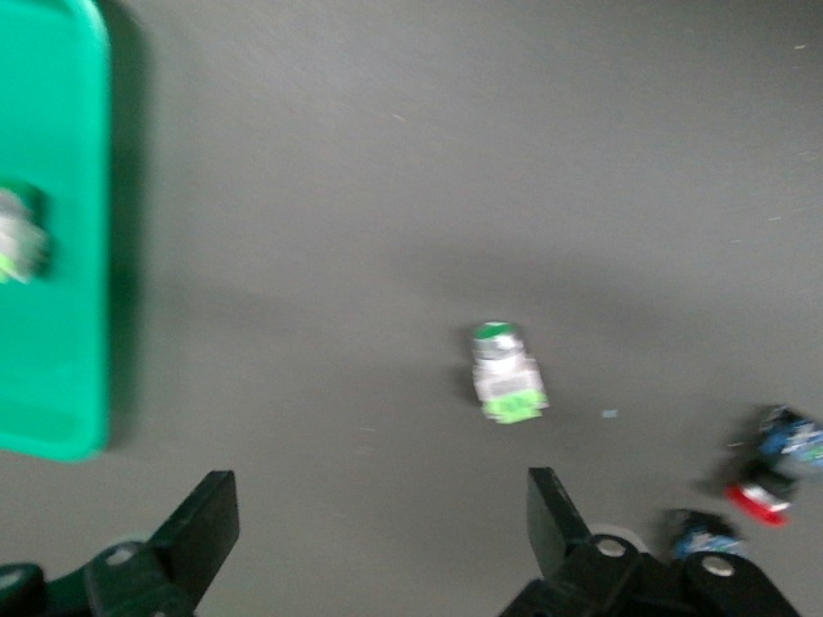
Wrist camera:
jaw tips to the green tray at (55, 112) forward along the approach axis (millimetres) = 170
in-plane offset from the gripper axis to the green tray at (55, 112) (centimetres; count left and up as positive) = (+22.2, +17.8)
